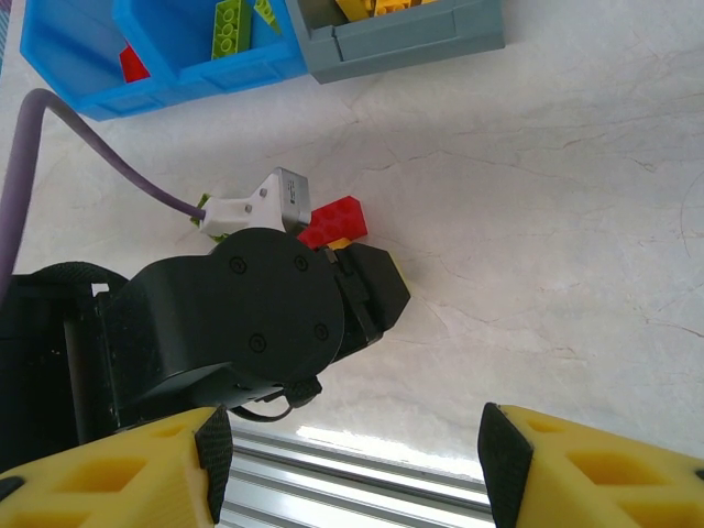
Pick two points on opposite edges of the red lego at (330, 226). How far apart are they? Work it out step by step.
Real span ≈ 3.1 cm
Edge pixels: (325, 206), (334, 240)
Span in the image = sqrt((334 - 325)^2 + (240 - 206)^2) = 35 px
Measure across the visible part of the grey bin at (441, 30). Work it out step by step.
Real span ≈ 15.3 cm
Edge pixels: (299, 41), (504, 41)
Span in the image = 504 - 299 = 205 px
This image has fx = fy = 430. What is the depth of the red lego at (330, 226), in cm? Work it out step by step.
Depth = focal length * real span / span in the image = 430 * 3.1 / 35 = 38.1 cm
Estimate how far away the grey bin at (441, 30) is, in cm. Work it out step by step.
Depth = focal length * real span / span in the image = 430 * 15.3 / 205 = 32.1 cm
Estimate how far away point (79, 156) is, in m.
0.555
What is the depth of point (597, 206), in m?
0.295
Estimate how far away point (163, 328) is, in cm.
12.3
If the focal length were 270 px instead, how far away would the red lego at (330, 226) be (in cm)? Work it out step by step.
Depth = focal length * real span / span in the image = 270 * 3.1 / 35 = 23.9 cm
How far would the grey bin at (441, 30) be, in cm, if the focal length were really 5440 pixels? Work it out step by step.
Depth = focal length * real span / span in the image = 5440 * 15.3 / 205 = 406.0 cm
